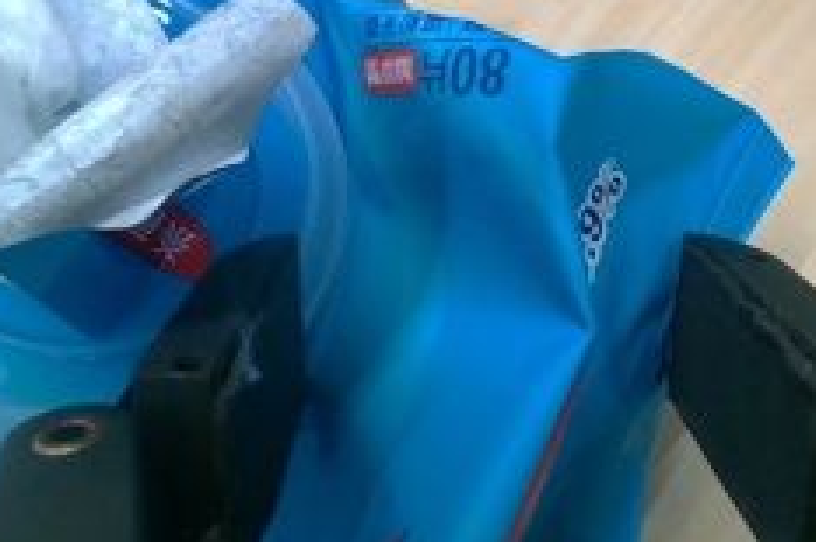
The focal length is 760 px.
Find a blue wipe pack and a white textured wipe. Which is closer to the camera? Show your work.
Blue wipe pack: at (492, 176), depth ~ 9.0 cm
White textured wipe: at (166, 127), depth ~ 6.8 cm
Depths: 6.8 < 9.0
Closer to the camera: white textured wipe
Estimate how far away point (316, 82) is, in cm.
10.0
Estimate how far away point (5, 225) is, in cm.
6.4
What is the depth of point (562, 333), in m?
0.088
